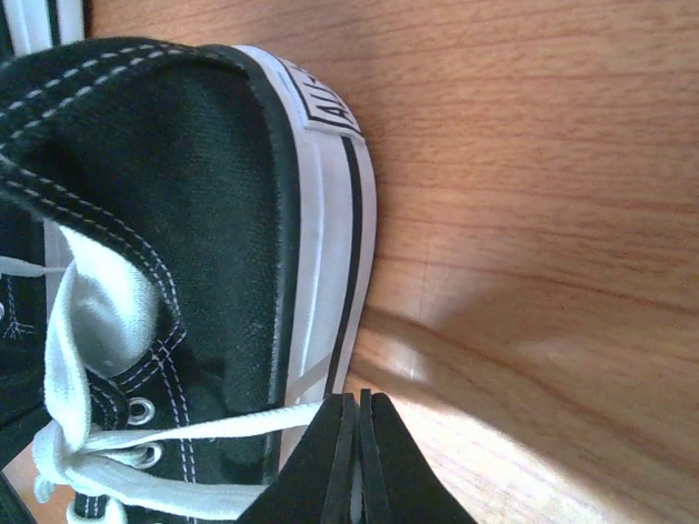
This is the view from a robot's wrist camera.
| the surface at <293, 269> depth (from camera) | 85 millimetres |
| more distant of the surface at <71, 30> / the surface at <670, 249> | The surface at <71, 30> |
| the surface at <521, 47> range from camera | 76 millimetres |
